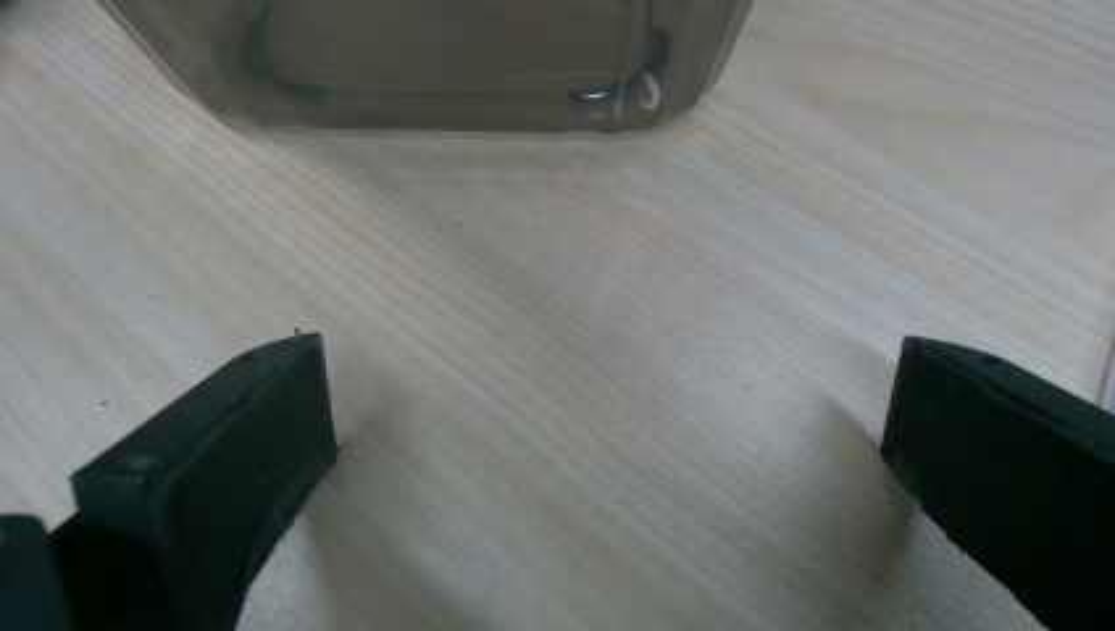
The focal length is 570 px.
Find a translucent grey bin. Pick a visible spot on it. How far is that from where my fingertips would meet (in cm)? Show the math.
Where the fingertips would meet: at (601, 348), depth: about 11.2 cm
Translucent grey bin: at (435, 64), depth: about 14.1 cm
Forward = object depth - fingertip depth = 14.1 - 11.2 = 2.9 cm
Right of the fingertips: about -3.9 cm
Down from the fingertips: about -6.8 cm
Straight-line distance = sqrt(forward^2 + right^2 + down^2) = sqrt(2.9^2 + (-3.9)^2 + (-6.8)^2) = 8.4 cm
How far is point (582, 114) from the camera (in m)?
0.132
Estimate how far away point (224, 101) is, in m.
0.133
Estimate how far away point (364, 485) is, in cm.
9.6
